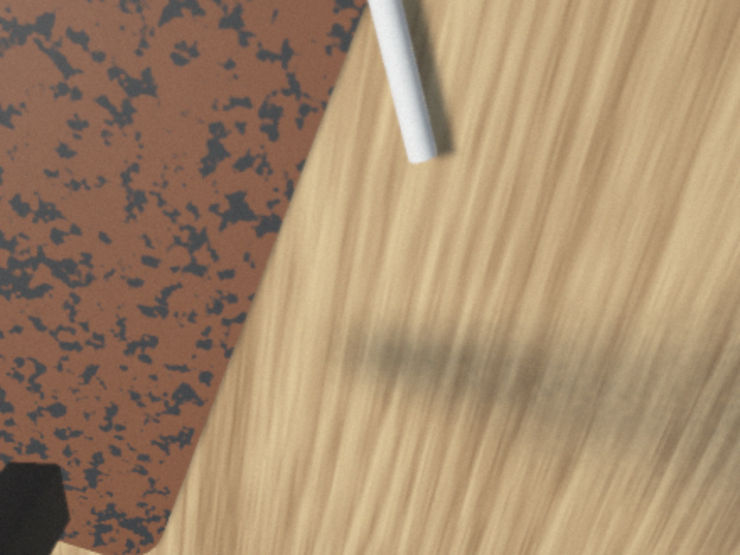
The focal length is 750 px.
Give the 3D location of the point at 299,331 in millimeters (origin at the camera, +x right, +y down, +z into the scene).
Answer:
(-13, 10, 138)

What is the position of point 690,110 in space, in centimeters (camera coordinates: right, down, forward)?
(5.0, -2.6, 11.8)

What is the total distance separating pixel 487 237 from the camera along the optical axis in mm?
128

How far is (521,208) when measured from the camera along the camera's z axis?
126mm

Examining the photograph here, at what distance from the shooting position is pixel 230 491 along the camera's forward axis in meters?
0.154

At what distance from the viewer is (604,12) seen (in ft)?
0.371

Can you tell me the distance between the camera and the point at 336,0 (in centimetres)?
11.3

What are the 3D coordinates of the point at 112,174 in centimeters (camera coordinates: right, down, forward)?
(-4.2, -1.7, 12.6)

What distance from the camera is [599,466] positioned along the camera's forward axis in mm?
148

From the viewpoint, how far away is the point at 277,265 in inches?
5.20

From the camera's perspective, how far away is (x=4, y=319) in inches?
5.44

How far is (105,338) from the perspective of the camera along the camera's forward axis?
139mm
